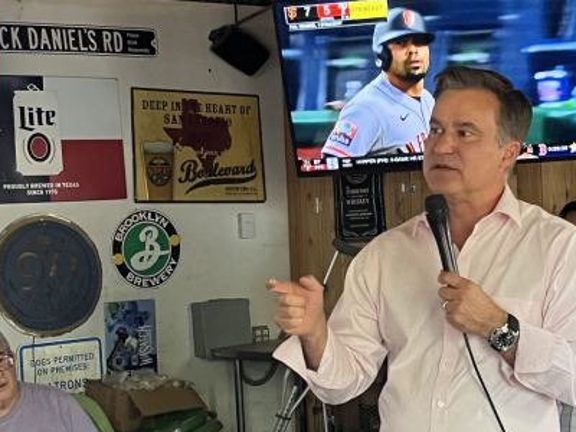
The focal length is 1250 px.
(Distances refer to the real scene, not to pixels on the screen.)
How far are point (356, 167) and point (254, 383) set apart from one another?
1664mm

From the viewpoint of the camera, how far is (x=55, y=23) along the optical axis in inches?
265

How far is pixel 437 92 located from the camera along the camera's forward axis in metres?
2.38

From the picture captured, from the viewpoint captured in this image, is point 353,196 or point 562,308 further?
point 353,196

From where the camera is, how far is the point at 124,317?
6.86 m

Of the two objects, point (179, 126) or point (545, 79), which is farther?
point (179, 126)

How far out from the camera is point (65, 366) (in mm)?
6681

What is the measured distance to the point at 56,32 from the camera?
6.73 m

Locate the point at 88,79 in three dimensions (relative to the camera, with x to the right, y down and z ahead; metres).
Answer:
(-1.06, -0.72, 6.82)

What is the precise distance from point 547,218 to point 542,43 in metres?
3.47

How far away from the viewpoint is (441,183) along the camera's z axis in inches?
90.0

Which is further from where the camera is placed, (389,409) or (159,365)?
(159,365)

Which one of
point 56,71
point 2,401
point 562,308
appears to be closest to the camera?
point 562,308

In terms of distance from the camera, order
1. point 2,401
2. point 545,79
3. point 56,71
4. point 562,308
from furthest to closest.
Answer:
point 56,71
point 545,79
point 2,401
point 562,308

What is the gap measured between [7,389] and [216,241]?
9.66 ft

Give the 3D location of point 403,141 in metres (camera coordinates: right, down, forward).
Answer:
(0.55, -0.35, 5.97)

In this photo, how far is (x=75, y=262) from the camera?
22.1ft

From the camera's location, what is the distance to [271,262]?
7.38 meters

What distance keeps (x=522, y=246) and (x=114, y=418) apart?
14.4ft

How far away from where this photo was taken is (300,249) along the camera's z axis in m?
7.32

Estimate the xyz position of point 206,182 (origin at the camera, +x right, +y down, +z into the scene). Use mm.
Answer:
(-457, -190, 7166)

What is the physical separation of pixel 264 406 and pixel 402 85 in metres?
2.30

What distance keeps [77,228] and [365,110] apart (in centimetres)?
174
